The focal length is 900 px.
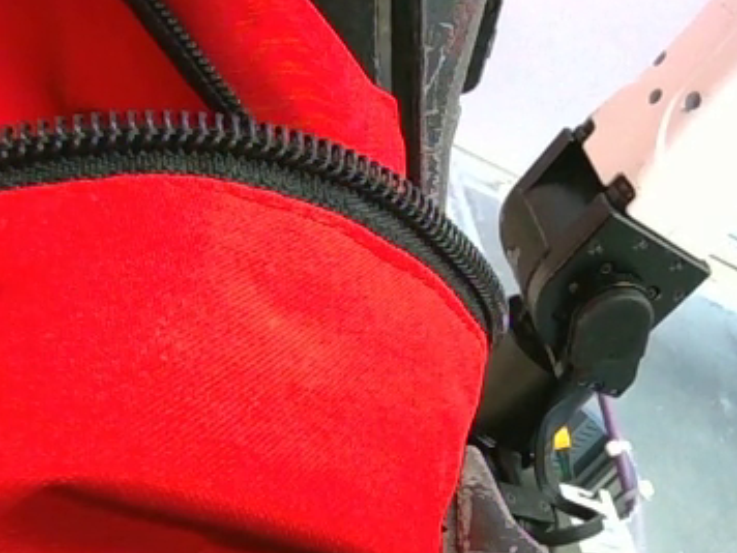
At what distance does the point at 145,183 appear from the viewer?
0.081m

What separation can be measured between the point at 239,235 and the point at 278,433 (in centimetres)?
1.8

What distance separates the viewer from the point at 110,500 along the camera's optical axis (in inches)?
2.91

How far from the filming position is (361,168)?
92 mm

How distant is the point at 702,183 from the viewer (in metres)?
0.344

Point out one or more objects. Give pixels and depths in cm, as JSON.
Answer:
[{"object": "zipper", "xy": [166, 146], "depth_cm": 8.4}]

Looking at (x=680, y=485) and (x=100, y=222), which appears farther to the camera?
(x=680, y=485)

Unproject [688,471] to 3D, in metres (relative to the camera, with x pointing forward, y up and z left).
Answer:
(0.528, -0.119, -0.197)

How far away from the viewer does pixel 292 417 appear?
0.080m

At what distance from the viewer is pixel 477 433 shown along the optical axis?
422 millimetres

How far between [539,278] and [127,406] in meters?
0.312

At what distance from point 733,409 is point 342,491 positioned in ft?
2.011

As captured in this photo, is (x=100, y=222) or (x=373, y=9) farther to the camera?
(x=373, y=9)

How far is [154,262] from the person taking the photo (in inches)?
3.10

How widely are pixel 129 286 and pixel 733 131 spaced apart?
0.306 metres

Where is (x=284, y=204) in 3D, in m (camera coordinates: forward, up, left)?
(0.085, 0.007, 0.008)

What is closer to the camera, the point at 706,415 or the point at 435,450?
the point at 435,450

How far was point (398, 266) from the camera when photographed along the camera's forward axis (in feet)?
0.304
